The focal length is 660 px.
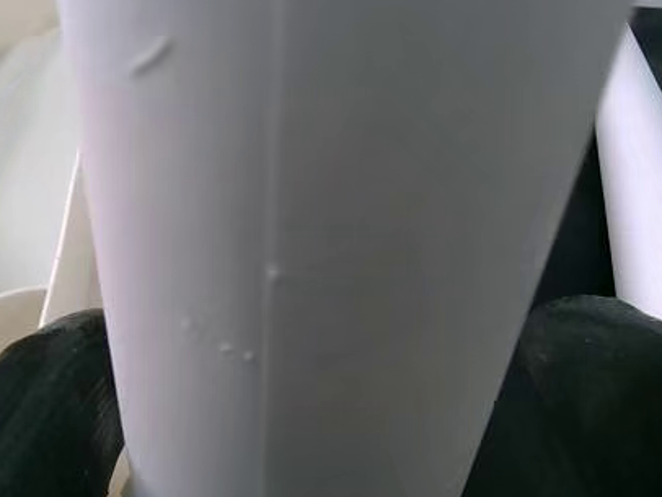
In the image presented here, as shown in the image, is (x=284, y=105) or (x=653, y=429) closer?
(x=284, y=105)

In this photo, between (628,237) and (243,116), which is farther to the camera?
(628,237)

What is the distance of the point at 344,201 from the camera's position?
44 millimetres

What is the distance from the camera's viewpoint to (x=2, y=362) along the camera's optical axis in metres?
0.07

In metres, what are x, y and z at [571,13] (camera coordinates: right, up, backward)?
(0.014, 0.014, -0.040)

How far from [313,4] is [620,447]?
60 millimetres

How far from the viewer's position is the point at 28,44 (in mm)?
372

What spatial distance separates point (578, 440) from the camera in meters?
0.08

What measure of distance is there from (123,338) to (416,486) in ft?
0.10

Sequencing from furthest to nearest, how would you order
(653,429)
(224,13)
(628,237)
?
(628,237) → (653,429) → (224,13)

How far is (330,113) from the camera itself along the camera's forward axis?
41mm

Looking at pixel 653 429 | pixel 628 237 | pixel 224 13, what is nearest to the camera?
pixel 224 13

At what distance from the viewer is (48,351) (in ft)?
0.23

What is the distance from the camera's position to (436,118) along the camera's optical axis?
0.04 meters

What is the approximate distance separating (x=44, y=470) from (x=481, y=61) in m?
0.05

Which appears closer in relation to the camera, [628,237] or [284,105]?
[284,105]

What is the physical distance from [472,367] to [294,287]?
18mm

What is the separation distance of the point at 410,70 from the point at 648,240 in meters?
0.23

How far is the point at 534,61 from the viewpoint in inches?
1.59

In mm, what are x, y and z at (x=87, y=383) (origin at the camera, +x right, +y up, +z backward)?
(-27, -15, -69)

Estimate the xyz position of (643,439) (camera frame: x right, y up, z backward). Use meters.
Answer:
(0.033, -0.020, -0.071)

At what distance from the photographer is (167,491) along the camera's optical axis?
62mm
